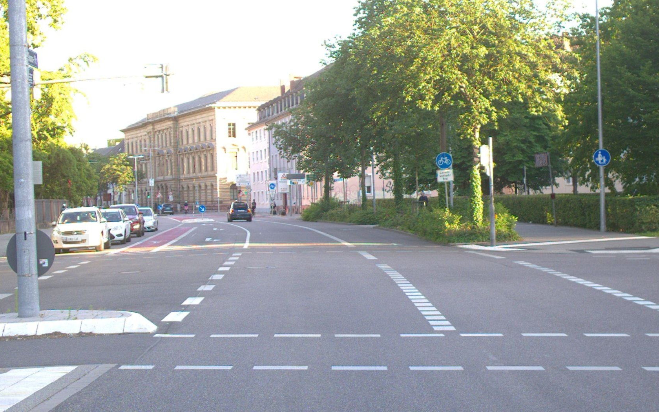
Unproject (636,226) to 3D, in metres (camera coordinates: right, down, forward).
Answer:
(10.57, 0.68, 46.24)

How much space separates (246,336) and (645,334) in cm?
457

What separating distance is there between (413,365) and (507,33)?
3224cm

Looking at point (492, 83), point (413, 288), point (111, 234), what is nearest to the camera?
point (413, 288)

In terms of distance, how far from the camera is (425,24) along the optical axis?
42229 millimetres

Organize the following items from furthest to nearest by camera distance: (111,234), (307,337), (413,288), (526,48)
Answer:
(111,234), (526,48), (413,288), (307,337)

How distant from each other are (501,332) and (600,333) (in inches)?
44.6

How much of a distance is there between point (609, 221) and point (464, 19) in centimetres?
1240

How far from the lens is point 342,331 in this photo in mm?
15718

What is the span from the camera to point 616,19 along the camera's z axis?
54704 mm

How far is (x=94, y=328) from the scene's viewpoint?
15491mm

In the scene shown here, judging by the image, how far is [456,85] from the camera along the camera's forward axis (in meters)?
43.2

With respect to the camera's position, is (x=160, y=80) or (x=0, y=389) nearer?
(x=0, y=389)

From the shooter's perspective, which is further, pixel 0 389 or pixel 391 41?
pixel 391 41

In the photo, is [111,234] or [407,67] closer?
[407,67]

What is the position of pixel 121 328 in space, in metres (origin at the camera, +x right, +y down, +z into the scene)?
(-2.39, 1.39, 15.42)

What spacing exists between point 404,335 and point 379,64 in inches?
1156

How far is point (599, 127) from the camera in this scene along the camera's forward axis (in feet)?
173

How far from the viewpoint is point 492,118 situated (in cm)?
4358

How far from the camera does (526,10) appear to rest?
42274 millimetres

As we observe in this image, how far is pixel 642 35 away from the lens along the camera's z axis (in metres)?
47.3

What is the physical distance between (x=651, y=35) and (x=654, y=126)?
3193 mm

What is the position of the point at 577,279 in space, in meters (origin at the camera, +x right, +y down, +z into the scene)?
(4.57, 1.34, 24.79)
